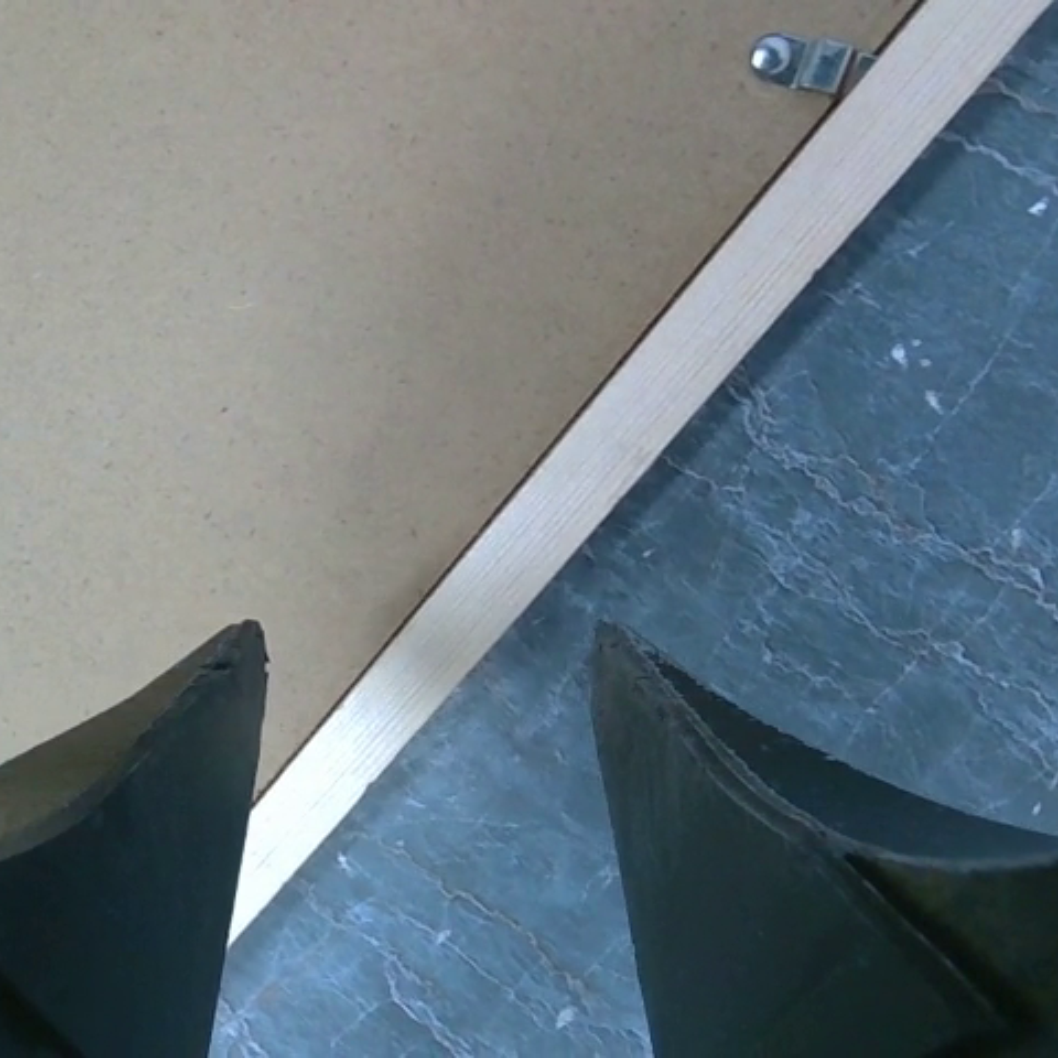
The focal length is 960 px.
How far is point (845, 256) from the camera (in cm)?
17.2
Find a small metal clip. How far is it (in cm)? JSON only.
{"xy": [812, 65], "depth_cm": 16.5}
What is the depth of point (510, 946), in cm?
20.8
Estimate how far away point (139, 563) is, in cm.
20.5
